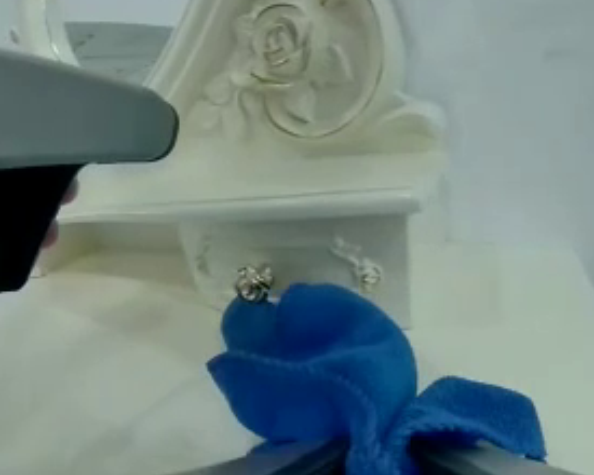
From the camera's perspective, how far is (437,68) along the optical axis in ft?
0.74

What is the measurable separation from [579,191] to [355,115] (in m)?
0.19

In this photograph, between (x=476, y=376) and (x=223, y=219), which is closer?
(x=476, y=376)

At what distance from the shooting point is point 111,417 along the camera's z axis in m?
0.17

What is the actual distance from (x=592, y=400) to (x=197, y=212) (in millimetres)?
219

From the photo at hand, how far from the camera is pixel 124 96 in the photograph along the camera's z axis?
0.10 meters

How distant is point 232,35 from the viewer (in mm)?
279

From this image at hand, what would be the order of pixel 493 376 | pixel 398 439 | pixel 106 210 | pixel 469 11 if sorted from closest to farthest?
pixel 398 439
pixel 493 376
pixel 469 11
pixel 106 210

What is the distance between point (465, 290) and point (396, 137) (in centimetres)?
12.5

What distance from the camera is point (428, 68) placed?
0.753 ft

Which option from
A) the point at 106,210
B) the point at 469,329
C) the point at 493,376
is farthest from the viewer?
the point at 106,210

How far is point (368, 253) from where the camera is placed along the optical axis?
6.31 inches

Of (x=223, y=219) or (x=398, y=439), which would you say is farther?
(x=223, y=219)

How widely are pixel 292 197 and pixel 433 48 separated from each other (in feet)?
0.59

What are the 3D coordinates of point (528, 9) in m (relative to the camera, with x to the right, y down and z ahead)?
(0.155, -0.175, 0.177)

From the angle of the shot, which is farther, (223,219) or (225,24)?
(225,24)

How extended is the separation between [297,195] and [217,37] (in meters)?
0.21

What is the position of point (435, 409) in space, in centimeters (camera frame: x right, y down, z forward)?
(4.4, 5.8, 9.3)

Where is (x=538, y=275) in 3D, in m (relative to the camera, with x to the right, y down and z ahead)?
(0.176, 0.025, 0.195)

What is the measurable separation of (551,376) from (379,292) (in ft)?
0.33

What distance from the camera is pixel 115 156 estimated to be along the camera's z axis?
96mm

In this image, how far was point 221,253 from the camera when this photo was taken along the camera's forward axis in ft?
0.69

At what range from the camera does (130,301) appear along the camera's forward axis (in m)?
0.30
